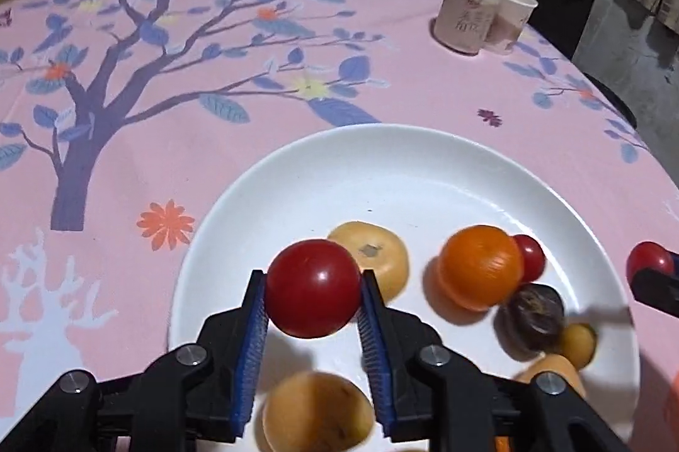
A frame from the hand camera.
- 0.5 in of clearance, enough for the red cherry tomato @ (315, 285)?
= No.
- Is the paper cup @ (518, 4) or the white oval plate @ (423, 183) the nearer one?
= white oval plate
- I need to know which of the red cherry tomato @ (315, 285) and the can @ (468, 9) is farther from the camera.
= can
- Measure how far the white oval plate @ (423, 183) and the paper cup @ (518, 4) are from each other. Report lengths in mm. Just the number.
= 324
